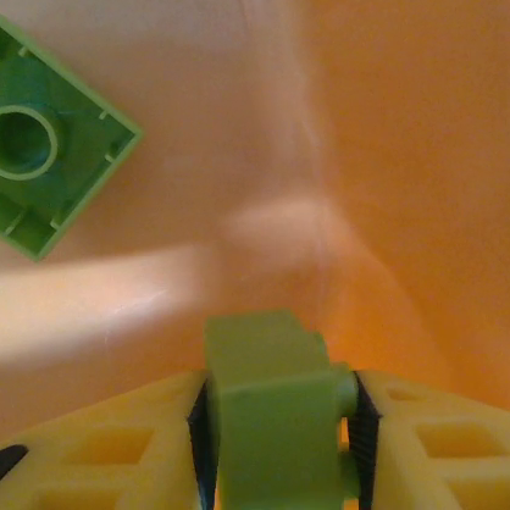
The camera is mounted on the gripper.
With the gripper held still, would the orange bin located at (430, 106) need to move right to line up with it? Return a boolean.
False
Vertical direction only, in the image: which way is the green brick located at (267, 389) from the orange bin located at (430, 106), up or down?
Down.
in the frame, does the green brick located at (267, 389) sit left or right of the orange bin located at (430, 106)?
Left.
